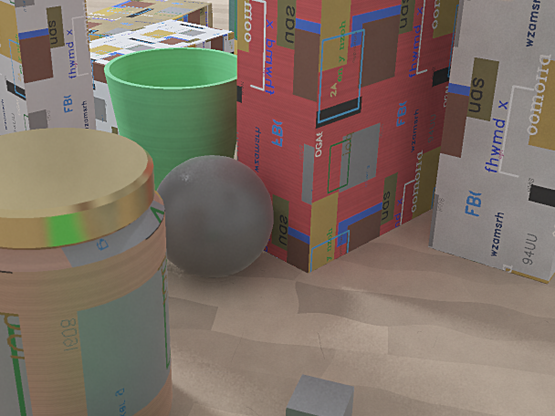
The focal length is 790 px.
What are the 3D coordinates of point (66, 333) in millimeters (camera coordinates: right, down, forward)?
(-72, 43, 267)

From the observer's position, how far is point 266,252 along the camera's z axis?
464mm

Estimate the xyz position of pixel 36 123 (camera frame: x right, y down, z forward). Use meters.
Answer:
(-0.120, -0.042, 0.388)

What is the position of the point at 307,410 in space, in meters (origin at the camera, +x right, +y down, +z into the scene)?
(0.011, 0.079, 0.309)

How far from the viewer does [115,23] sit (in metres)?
0.797

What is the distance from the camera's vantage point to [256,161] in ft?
1.456

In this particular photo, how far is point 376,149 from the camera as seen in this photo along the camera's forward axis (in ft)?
1.476

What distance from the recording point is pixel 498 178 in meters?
0.433

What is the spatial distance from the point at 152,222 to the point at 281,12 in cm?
15.9

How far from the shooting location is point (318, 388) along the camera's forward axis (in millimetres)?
321

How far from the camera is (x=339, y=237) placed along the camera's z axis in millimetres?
452

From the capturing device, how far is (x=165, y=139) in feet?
1.553

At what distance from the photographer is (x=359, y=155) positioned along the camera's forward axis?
0.440 metres

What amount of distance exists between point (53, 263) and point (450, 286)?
246mm
